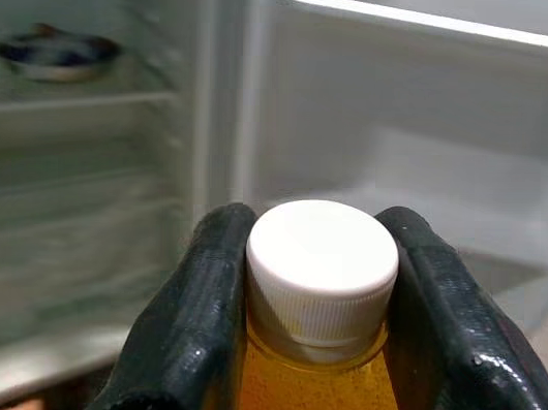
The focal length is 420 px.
From this vantage point, how far off is the point at (276, 35)? Report lengths in inches.
15.5 inches
From this vantage point, how far off is the bottle @ (318, 369)? Report lengths in inches.
3.1 inches
From this vantage point, how far off is the point at (225, 164)? Report lengths in inches.
20.4 inches
From this vantage point, how far off is the point at (299, 235)? Report lengths in inches.
3.1 inches
From this vantage point, how far off is the point at (367, 246)? Report lengths in inches.
3.1 inches
From this vantage point, how far off is the point at (286, 332)? Report lengths in inches.
2.9 inches
Now determine: the point at (226, 43) or the point at (388, 16), which is farther from the camera?
the point at (226, 43)
